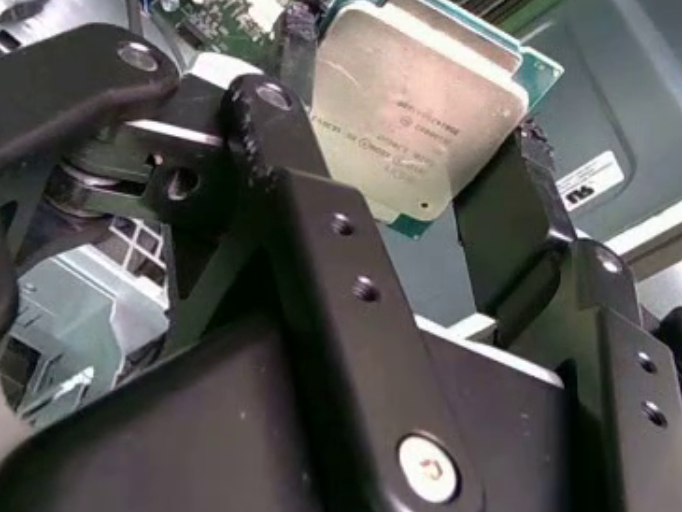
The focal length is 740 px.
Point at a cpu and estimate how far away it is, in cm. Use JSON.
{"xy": [415, 116], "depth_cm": 14.6}
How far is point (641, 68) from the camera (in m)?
0.259
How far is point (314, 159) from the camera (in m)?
0.103
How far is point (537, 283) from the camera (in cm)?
12.6
